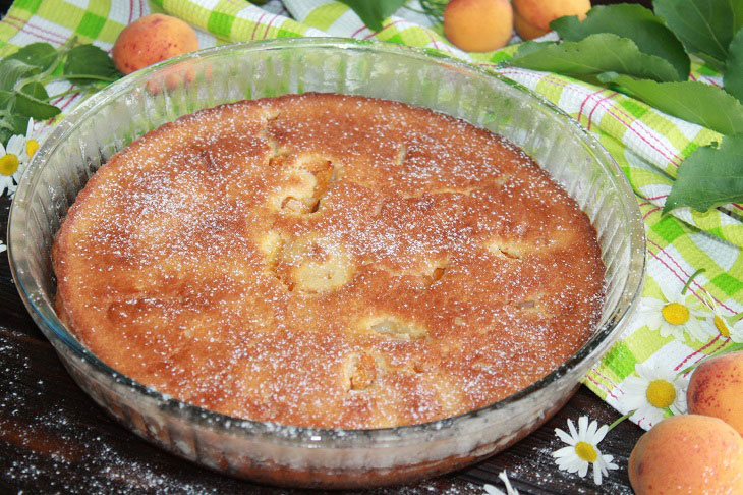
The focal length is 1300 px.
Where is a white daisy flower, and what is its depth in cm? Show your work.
Position in the image: (674, 316)
Endpoints: (641, 304), (712, 335)
Size in pixels = √((712 - 641)² + (335 - 304)²) = 77 px
Real size ≈ 3.6 cm
Depth = focal length · real size / size in pixels = 1300 · 3.6 / 77 = 60.8 cm
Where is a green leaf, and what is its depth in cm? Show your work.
Position in the image: (597, 59)
Endpoints: (516, 55), (675, 69)
Size in pixels = √((675 - 516)² + (69 - 55)²) = 160 px
Real size ≈ 8.3 cm
Depth = focal length · real size / size in pixels = 1300 · 8.3 / 160 = 67.4 cm
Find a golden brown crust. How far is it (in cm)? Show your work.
Position in the image: (330, 265)
Endpoints: (53, 253), (603, 273)
Size in pixels = √((603 - 53)² + (273 - 253)²) = 550 px
Real size ≈ 24.2 cm
Depth = focal length · real size / size in pixels = 1300 · 24.2 / 550 = 57.2 cm
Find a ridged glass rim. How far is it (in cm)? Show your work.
Position in the image: (287, 430)
Endpoints: (7, 236), (643, 267)
Size in pixels = √((643 - 7)² + (267 - 236)²) = 637 px
Real size ≈ 25.3 cm
Depth = focal length · real size / size in pixels = 1300 · 25.3 / 637 = 51.6 cm
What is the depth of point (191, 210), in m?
0.59
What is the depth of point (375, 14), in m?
0.72
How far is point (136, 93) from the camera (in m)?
0.64
